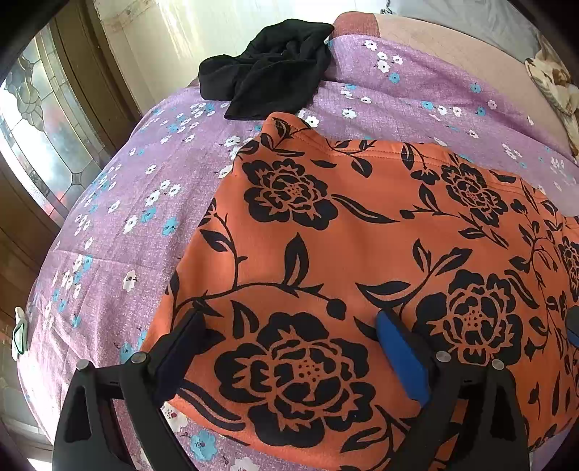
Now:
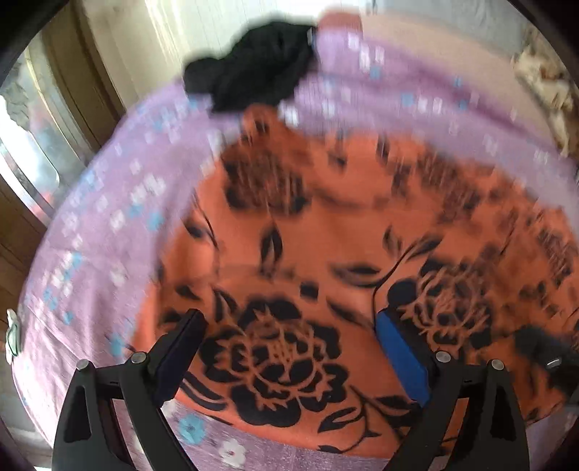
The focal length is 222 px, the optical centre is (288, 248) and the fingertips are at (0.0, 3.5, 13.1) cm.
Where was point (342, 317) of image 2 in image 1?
[369, 335]
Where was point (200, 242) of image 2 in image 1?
[218, 251]
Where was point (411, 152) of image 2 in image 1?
[436, 161]
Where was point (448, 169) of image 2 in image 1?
[472, 178]
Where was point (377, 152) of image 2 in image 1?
[402, 161]
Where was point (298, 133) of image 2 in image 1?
[320, 138]
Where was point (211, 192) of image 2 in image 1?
[230, 197]
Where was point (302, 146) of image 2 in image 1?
[325, 152]
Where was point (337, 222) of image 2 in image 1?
[363, 234]
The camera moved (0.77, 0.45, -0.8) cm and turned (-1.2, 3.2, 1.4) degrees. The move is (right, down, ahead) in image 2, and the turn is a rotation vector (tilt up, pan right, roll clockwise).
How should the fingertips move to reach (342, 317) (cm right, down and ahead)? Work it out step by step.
Match in image 1: (369, 335)
Lens distortion: too large to triangulate
Estimated depth ≈ 11.2 cm
Right of the camera ≈ 2.8 cm
Down from the camera ≈ 3.7 cm
Offset = (right, down, depth) - fingertips = (2.8, 3.7, 11.2) - (0.0, 3.5, 13.1) = (2.8, 0.2, -1.9) cm
Between the fingers? maybe
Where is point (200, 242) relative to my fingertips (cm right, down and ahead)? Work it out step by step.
Match in image 1: (218, 251)
Lens distortion: small
Corrected for the turn = (218, 251) rotated by (1.2, -3.2, -1.4) degrees = (204, 248)
Parallax in y = 248 - 242 = 6 px, too small to triangulate
Estimated depth ≈ 13.7 cm
Right of the camera ≈ -5.8 cm
Down from the camera ≈ -0.4 cm
Offset = (right, down, depth) - fingertips = (-5.8, -0.4, 13.7) - (0.0, 3.5, 13.1) = (-5.8, -3.9, 0.6) cm
Between the fingers? no
